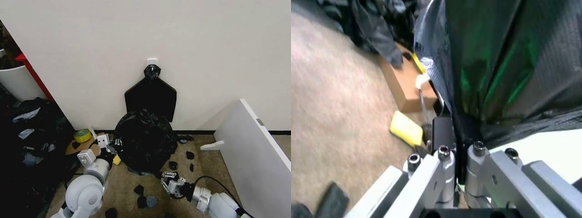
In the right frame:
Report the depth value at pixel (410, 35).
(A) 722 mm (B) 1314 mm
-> (A) 722 mm
